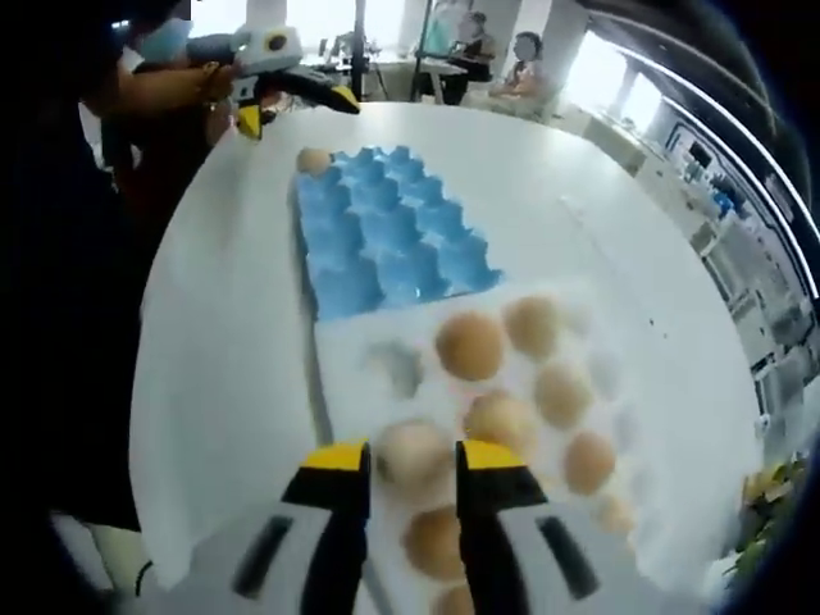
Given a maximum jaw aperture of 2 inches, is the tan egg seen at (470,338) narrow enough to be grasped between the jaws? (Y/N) Y
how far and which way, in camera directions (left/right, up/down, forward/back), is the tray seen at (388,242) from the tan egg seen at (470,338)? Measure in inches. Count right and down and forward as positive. -2.1, -2.8, 2.1
